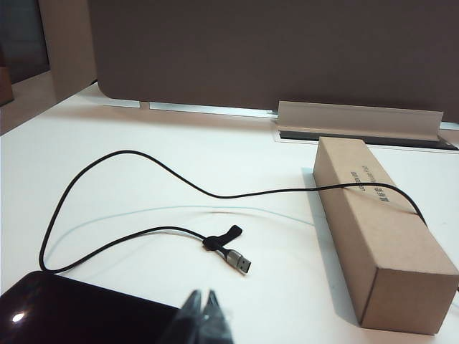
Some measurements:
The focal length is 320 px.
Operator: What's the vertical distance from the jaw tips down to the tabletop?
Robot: about 0.164 metres
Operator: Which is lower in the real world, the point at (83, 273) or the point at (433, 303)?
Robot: the point at (83, 273)
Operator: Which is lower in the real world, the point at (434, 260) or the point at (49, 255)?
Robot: the point at (49, 255)
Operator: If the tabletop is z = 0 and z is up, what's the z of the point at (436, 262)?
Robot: about 0.067 metres
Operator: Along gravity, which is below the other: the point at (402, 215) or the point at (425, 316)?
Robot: the point at (425, 316)
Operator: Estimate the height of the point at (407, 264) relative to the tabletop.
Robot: about 0.067 metres
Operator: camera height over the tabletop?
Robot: about 0.242 metres
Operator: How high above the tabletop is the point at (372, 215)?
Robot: about 0.067 metres
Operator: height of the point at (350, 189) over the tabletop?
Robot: about 0.066 metres
